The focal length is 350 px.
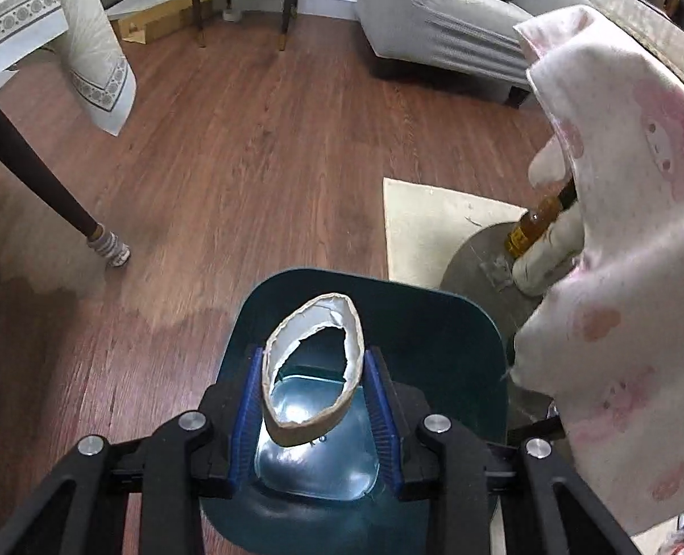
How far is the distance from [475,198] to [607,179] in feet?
2.071

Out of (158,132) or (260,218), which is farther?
(158,132)

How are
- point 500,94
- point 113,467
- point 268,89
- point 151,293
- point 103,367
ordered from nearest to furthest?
point 113,467 < point 103,367 < point 151,293 < point 268,89 < point 500,94

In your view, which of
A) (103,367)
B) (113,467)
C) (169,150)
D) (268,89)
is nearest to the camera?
(113,467)

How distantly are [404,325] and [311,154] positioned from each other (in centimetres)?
54.3

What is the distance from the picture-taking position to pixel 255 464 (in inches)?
16.63

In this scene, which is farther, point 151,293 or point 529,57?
point 151,293

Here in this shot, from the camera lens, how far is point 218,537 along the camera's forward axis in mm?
368

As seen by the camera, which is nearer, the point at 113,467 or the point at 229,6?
the point at 113,467

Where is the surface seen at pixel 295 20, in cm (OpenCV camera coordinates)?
(-17.6, -110.4, 119.4)

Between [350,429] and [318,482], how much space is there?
93mm

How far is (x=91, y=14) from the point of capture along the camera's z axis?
19.6cm

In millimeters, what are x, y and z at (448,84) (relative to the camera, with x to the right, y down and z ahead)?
(388, -672, 1055)

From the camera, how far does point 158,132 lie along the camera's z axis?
0.726m

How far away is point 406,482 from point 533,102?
1.545m

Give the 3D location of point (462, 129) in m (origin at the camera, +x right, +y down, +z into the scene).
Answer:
(0.359, -0.425, 0.914)

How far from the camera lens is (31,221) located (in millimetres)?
543

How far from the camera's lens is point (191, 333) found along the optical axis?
513 millimetres

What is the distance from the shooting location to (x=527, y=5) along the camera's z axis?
82.1cm

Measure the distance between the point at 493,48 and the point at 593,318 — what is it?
3.364 ft

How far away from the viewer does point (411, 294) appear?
11.53 inches

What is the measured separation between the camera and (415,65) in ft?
3.584

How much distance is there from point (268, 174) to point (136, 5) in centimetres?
175.0
